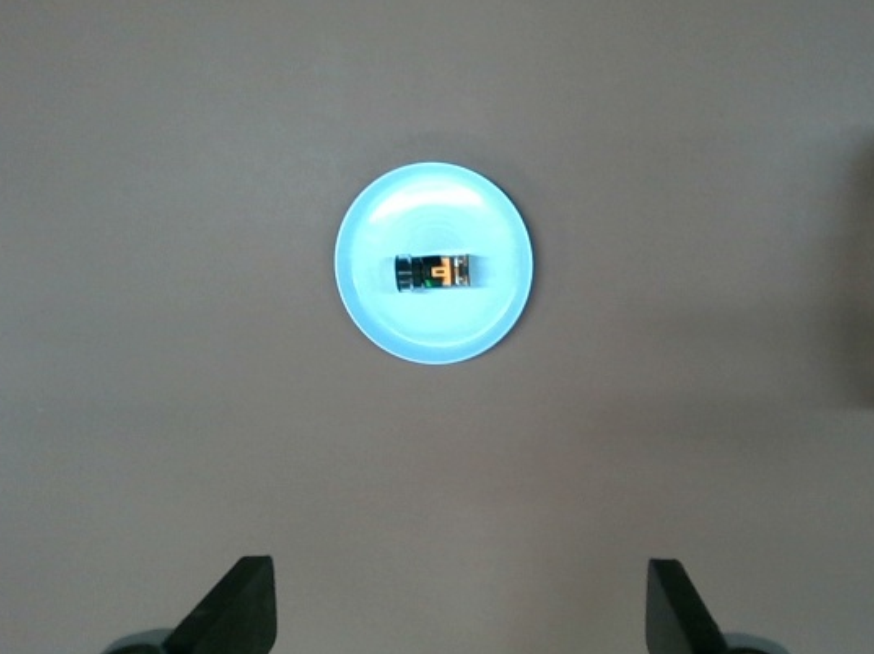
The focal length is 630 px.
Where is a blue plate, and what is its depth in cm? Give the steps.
Position in the image: (422, 209)
Edge pixels: (433, 163), (433, 363)
Size in pixels = 363 - 163 = 200 px
Actual size ~ 18.4 cm
Depth = focal length * actual size / size in pixels = 630 * 18.4 / 200 = 58.0 cm
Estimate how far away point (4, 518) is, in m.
0.686
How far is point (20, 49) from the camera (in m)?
0.589
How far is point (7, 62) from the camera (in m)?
0.592
